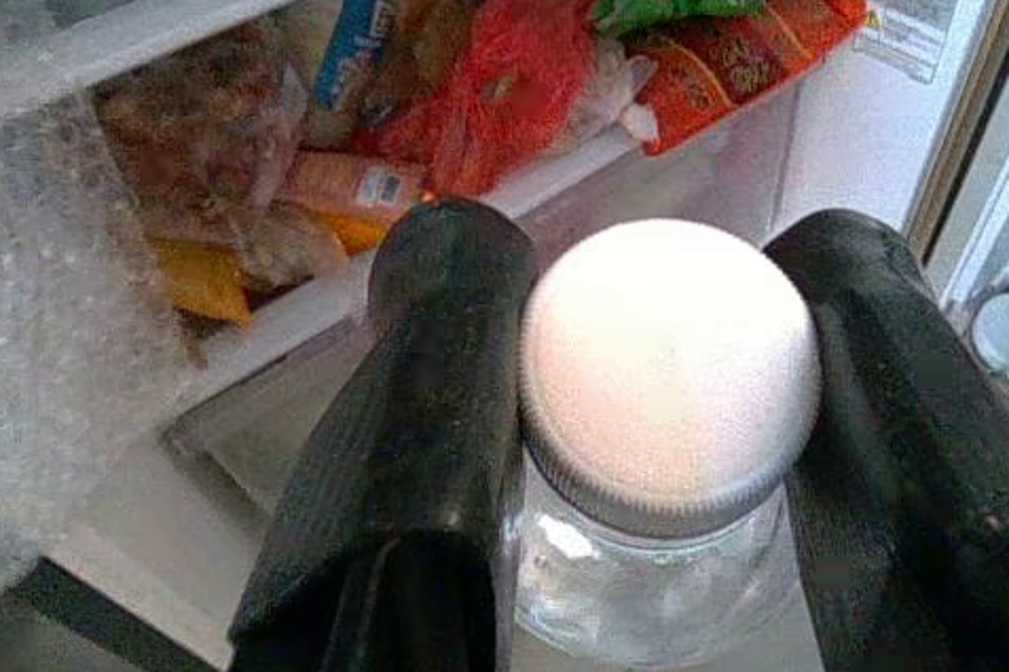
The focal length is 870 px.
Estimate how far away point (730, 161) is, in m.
0.758
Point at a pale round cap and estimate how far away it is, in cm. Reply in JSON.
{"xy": [671, 364], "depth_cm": 7.5}
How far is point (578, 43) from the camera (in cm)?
56.3
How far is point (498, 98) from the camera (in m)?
0.558
